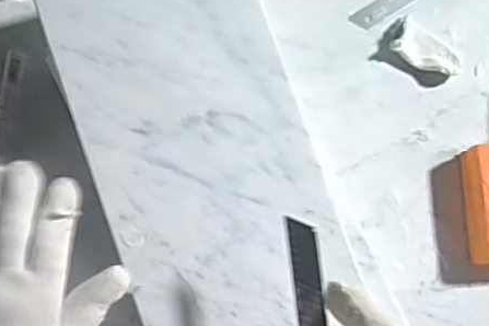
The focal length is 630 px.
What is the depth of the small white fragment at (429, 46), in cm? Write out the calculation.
Edges: (398, 30), (456, 75)
Real size ≈ 6.0 cm
Apparent size = √((456 - 398)² + (75 - 30)²) = 73 px
Distance = focal length × real size / apparent size = 630 × 6.0 / 73 = 51.8 cm
